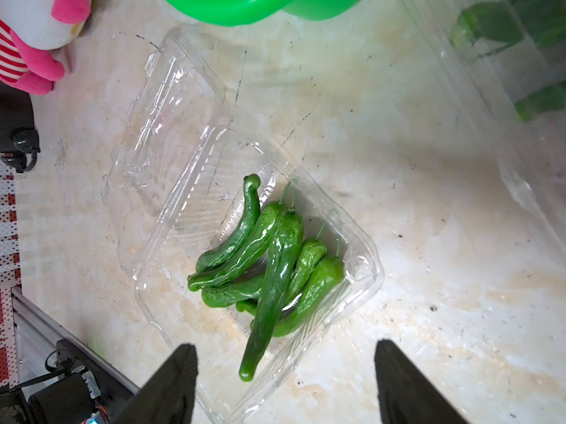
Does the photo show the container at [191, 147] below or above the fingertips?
Above.
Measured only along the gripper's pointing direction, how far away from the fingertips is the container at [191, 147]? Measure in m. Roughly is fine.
Approx. 0.19 metres.
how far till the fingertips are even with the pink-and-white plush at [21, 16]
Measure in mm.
Approx. 257 millimetres.
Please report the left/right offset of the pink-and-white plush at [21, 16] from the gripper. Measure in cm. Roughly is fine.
26 centimetres to the left.
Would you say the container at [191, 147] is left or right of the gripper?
Left.
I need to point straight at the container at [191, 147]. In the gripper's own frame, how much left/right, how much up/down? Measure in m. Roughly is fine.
0.09 metres to the left and 0.02 metres up.
